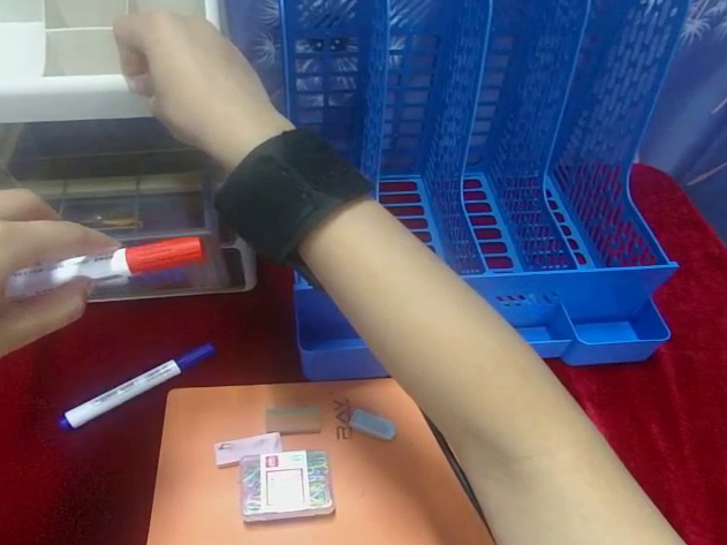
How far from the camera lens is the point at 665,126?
69.7 cm

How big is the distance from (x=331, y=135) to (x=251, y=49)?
139 mm

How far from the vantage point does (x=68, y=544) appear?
1.271 feet

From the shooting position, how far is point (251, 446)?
415 mm

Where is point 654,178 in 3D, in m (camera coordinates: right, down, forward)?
(0.375, -0.133, 0.726)

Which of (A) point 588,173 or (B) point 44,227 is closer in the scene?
(B) point 44,227

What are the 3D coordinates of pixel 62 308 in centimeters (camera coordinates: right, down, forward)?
(-13.5, 1.8, 23.1)

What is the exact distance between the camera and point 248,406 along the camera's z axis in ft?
1.47

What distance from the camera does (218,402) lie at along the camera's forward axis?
45.1 centimetres

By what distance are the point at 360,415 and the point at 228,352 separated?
14.5 centimetres

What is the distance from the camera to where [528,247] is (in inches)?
23.26

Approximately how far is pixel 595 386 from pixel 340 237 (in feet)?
1.15

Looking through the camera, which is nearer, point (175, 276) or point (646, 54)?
point (175, 276)

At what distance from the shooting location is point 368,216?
0.861 feet

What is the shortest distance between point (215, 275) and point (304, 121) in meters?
0.31

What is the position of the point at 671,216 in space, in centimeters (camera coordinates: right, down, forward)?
(36.8, -7.3, 67.2)

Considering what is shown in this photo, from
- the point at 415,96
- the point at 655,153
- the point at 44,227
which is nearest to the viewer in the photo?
the point at 44,227

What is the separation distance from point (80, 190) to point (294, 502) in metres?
0.31

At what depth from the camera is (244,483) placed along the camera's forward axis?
0.39 meters

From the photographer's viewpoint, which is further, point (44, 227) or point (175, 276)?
point (175, 276)

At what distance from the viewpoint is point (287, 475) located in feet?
1.28

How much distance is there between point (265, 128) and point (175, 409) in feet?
0.97

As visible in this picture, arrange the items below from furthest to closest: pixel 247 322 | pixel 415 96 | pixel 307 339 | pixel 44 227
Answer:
pixel 415 96, pixel 247 322, pixel 307 339, pixel 44 227
